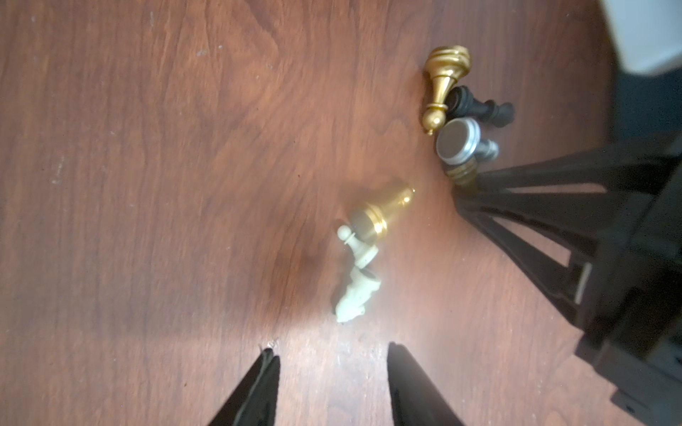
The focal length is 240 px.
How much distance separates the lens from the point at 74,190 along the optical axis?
0.384ft

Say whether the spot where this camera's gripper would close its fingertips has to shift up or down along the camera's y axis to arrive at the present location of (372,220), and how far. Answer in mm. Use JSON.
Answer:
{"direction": "up", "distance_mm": 48}

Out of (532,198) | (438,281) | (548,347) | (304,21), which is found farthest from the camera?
(548,347)

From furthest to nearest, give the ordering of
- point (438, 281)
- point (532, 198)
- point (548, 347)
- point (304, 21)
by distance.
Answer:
point (548, 347)
point (438, 281)
point (304, 21)
point (532, 198)

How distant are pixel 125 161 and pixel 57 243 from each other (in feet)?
0.16

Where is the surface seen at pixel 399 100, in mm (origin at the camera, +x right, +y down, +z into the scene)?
(40, -69, 152)

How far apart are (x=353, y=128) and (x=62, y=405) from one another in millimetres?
204

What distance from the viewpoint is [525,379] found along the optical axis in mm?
177

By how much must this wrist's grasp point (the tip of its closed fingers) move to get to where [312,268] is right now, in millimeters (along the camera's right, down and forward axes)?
(-15, -21, 47)

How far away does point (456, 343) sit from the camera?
16.4cm

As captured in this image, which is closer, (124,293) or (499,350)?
(124,293)

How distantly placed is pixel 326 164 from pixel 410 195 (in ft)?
0.19

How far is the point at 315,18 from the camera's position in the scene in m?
0.14

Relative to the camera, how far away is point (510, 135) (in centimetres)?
16.9

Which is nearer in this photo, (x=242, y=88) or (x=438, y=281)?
(x=242, y=88)

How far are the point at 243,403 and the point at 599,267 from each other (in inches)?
5.25

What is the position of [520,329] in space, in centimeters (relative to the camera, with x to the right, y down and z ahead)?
(13.4, 7.9, 17.5)

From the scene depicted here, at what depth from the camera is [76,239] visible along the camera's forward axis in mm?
117

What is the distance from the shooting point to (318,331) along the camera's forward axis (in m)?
0.14

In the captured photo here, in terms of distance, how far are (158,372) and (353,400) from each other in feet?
0.37

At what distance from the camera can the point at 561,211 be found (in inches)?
4.09

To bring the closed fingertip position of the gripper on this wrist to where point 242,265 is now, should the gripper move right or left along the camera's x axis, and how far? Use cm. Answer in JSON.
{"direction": "left", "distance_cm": 5.3}

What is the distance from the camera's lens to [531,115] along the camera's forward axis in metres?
0.17

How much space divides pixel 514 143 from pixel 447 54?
0.08 meters

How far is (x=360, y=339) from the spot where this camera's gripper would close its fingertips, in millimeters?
60

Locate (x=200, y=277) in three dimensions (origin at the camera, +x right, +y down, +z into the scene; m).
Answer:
(-0.074, 0.031, 0.129)

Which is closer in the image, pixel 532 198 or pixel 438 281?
pixel 532 198
